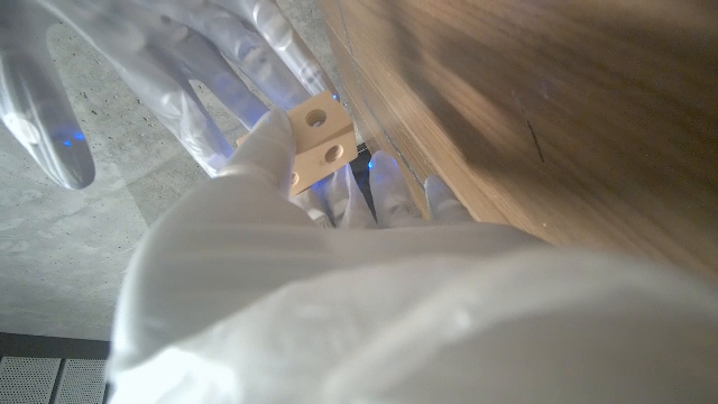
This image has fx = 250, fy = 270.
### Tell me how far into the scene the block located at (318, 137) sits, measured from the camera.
0.123 m

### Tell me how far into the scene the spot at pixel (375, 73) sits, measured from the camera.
0.361 m

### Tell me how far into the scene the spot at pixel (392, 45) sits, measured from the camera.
0.254 m

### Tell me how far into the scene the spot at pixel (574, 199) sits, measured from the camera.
0.120 m

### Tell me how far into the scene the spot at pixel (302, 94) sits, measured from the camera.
0.183 m

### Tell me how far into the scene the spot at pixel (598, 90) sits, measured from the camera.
0.090 m

